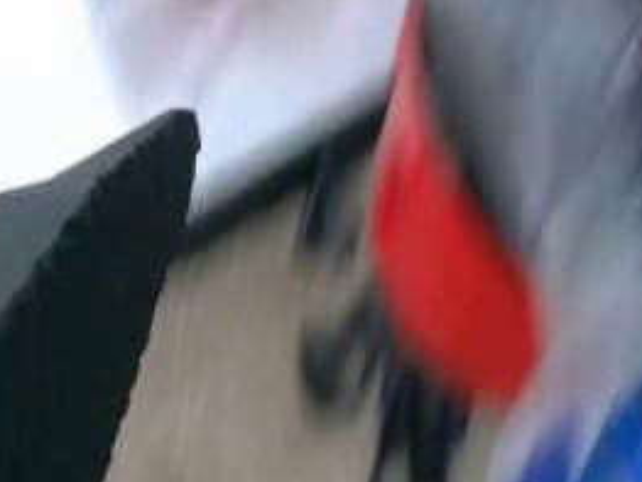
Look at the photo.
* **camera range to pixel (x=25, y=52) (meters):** 0.50
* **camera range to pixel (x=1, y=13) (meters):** 0.48
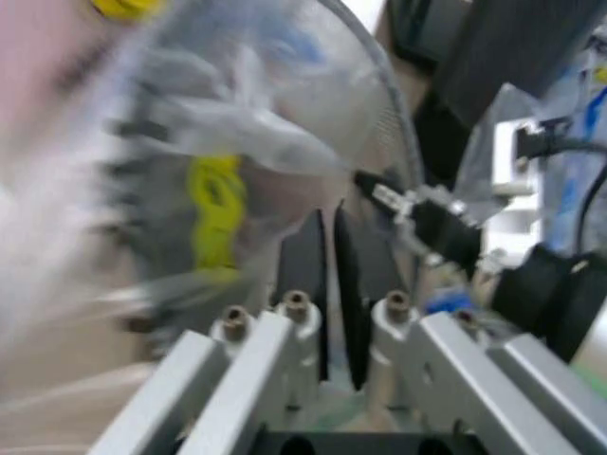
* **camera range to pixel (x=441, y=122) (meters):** 0.76
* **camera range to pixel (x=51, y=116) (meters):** 0.31
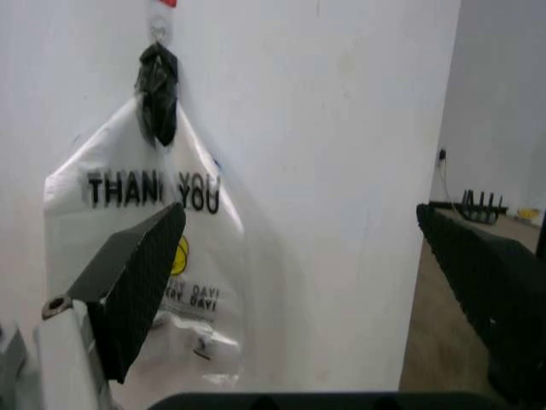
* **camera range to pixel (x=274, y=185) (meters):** 0.51
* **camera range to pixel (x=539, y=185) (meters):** 2.58
